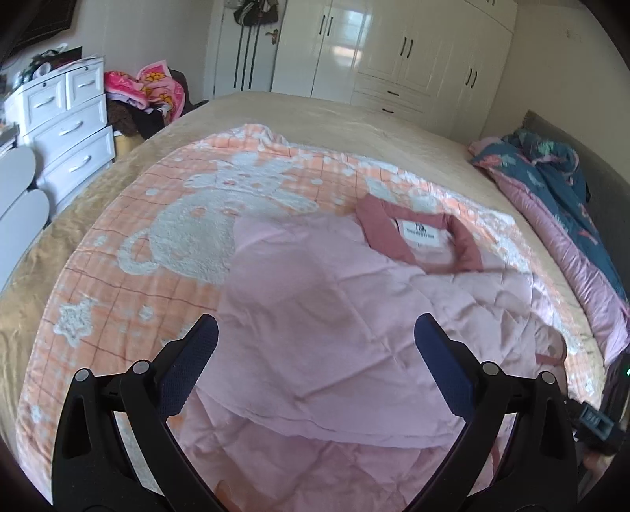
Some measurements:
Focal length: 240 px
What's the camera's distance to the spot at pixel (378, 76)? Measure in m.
1.860 metres or so.
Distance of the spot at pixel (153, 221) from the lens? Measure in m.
0.295 metres from the camera.
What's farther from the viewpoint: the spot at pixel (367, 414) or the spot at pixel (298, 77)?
Looks like the spot at pixel (298, 77).
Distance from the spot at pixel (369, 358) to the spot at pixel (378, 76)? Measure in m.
About 2.530 metres apart.
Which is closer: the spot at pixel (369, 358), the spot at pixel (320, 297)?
Going with the spot at pixel (369, 358).
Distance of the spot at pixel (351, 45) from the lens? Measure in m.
Looks like 1.650 metres.
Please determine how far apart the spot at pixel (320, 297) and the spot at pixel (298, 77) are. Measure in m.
About 2.434 metres.
